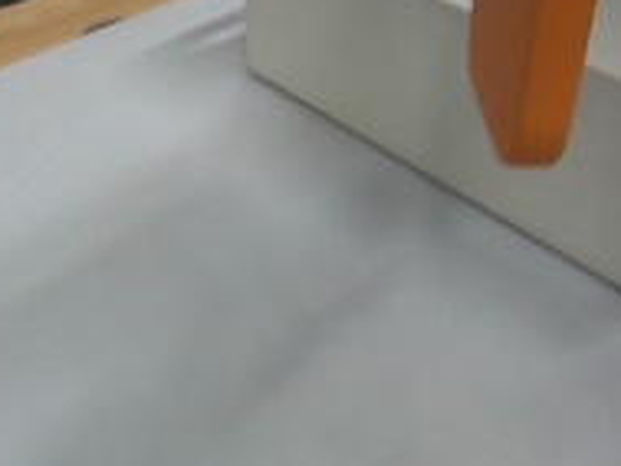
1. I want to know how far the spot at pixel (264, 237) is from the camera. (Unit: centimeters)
I'd say 32.5 centimeters.
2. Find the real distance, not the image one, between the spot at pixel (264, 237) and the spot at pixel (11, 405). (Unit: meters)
My estimate is 0.130 meters.
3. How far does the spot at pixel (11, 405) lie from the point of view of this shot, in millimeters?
I'd estimate 250 millimeters.
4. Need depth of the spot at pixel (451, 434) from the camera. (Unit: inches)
The spot at pixel (451, 434) sits about 10.5 inches away.
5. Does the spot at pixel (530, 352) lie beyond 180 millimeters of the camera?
yes
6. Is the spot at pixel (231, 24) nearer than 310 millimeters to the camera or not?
no
